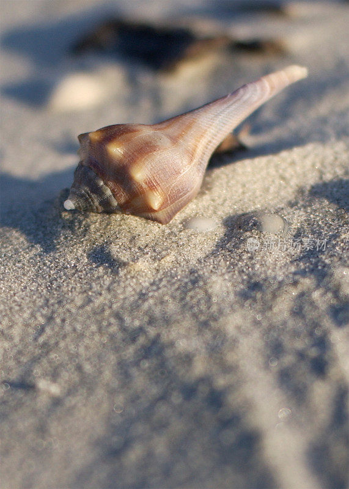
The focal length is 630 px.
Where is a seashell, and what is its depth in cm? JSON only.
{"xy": [163, 155], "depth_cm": 18.2}
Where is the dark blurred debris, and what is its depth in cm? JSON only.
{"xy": [163, 43], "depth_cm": 27.4}
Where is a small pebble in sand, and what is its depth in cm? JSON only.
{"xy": [77, 93], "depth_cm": 26.2}
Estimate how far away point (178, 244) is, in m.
0.182
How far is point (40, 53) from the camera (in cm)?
29.1
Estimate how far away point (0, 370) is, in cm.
16.1
